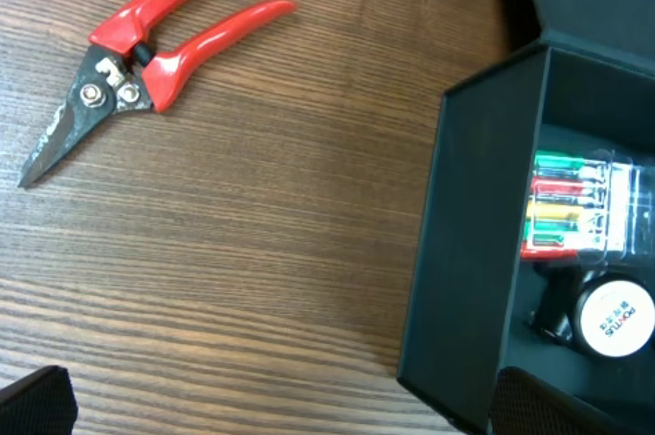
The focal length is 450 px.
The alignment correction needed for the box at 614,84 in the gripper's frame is 16 cm right and 4 cm up.
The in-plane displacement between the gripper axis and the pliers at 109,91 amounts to 9 cm left and 4 cm up.
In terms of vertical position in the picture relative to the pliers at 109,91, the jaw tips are further down.
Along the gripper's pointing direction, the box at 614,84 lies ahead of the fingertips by 16 cm.
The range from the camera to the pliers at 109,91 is 23 cm.
